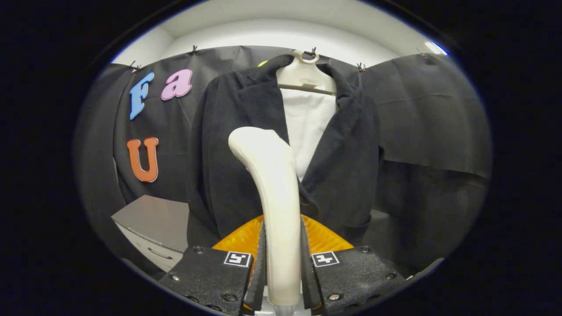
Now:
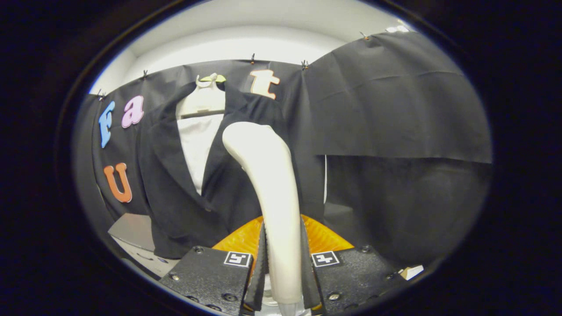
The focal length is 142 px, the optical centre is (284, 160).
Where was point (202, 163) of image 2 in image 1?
[310, 144]
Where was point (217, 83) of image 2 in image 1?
[317, 64]
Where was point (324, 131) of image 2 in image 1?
[381, 135]
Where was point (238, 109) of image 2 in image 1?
[352, 95]
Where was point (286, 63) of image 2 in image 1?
[344, 63]
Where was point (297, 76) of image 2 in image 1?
[355, 77]
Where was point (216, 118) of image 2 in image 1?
[328, 97]
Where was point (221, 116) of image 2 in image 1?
[332, 97]
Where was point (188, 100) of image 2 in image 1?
[287, 71]
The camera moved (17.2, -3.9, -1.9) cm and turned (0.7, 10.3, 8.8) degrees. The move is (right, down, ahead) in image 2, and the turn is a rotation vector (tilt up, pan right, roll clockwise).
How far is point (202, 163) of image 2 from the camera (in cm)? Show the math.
Same point in image 1: (310, 144)
Lens distortion: too large to triangulate
Depth ≈ 26.0 cm
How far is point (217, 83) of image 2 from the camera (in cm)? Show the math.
Same point in image 1: (317, 64)
Lens distortion: too large to triangulate
Depth ≈ 29.9 cm
